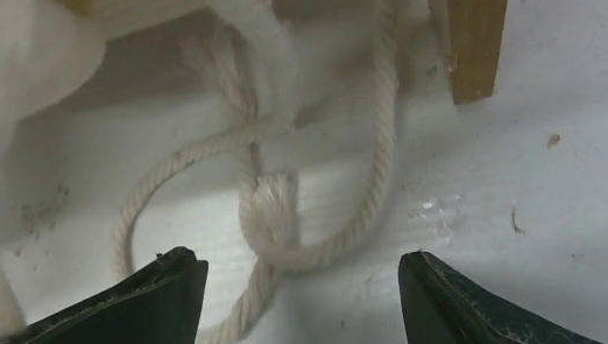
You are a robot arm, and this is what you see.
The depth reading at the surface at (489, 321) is 3.4 inches.
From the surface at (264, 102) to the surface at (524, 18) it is 3.8 inches.
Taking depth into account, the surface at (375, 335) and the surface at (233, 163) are 3.2 inches apart.
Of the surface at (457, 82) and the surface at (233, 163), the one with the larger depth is the surface at (233, 163).
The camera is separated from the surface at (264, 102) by 7.6 inches.
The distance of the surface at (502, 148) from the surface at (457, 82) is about 1.2 inches.
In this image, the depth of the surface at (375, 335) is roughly 6.5 inches.
